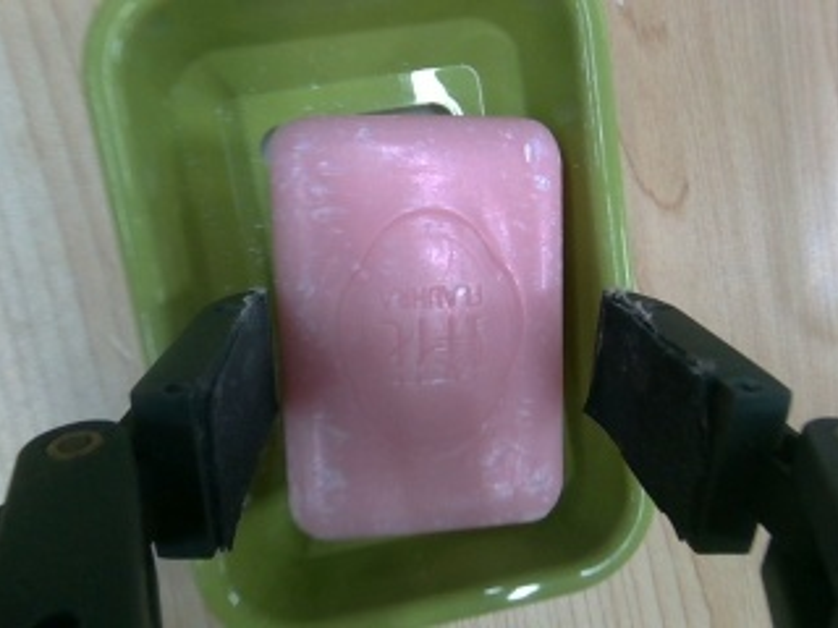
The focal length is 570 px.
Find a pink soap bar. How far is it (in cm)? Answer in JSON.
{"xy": [417, 328], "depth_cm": 8.8}
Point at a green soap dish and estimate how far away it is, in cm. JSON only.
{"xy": [129, 155], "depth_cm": 9.5}
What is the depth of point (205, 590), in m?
0.102
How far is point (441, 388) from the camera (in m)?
0.098
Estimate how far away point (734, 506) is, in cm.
6.6
